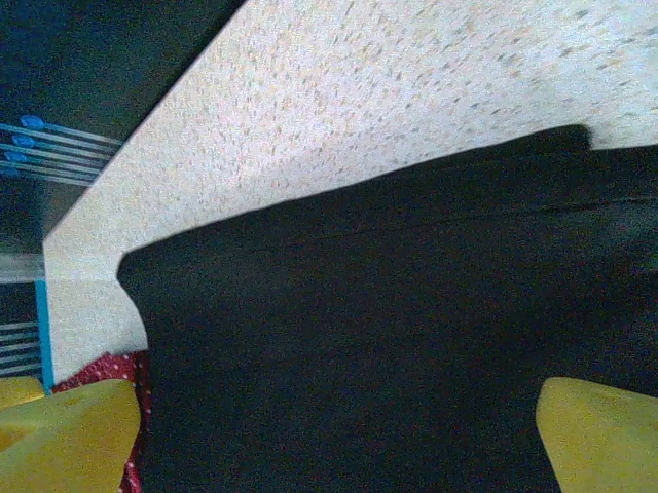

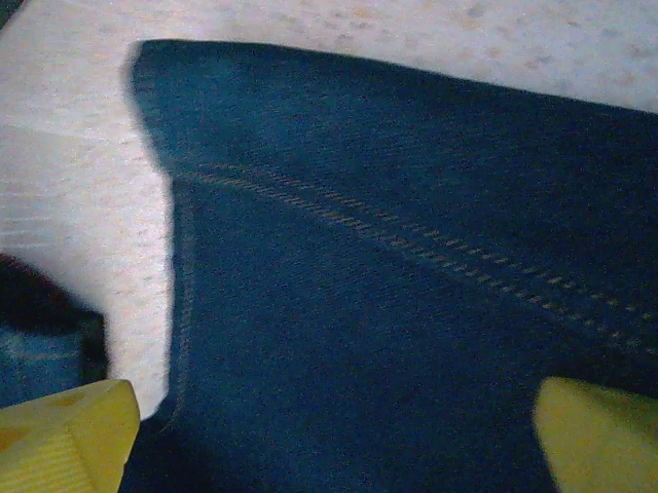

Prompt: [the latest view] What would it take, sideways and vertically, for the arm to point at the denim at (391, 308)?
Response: 0.6 inches to the right, 0.2 inches up

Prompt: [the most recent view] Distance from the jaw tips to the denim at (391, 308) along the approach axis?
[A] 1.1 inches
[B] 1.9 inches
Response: A

